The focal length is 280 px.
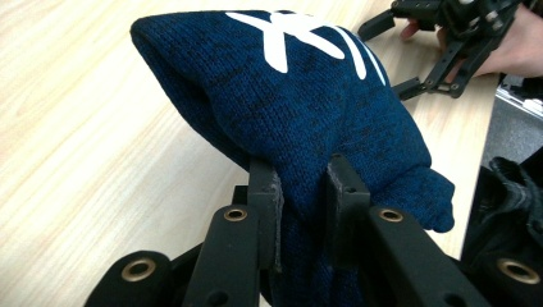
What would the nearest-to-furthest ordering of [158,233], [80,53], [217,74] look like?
[217,74] → [158,233] → [80,53]

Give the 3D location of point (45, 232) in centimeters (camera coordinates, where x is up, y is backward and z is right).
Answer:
(-6.3, -22.0, -18.0)

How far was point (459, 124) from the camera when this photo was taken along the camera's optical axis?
0.315 meters

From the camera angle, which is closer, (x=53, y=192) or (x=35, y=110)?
(x=53, y=192)

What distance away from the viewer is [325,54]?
115 millimetres

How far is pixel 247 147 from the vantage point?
9.4 cm

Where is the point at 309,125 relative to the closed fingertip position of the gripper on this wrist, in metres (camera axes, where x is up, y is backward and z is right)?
(0.017, 0.021, 0.003)

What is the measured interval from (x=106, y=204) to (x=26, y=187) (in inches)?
2.65

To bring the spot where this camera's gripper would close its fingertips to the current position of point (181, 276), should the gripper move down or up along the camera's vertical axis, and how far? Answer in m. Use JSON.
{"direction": "down", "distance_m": 0.022}

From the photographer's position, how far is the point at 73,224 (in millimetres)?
224

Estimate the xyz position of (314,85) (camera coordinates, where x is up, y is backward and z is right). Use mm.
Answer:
(25, -100, 15)

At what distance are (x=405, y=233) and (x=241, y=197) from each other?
1.86 inches

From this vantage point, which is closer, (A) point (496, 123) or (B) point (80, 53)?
(B) point (80, 53)

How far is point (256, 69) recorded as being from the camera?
91mm

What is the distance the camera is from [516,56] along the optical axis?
28.2cm

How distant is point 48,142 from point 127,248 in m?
0.122

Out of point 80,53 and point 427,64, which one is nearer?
point 80,53

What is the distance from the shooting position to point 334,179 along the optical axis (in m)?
0.085

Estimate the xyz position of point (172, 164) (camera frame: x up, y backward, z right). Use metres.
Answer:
(-0.010, -0.253, -0.090)

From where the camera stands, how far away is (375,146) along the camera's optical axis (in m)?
0.134

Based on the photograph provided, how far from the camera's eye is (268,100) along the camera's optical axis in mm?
89

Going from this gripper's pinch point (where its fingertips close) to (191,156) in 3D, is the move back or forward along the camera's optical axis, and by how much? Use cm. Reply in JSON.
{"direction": "forward", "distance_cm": 14.4}

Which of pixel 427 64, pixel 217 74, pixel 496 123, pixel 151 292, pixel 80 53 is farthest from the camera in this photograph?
pixel 496 123

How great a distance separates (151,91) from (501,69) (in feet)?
1.193

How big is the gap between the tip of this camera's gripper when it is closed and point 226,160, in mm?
157

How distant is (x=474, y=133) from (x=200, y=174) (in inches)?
11.96
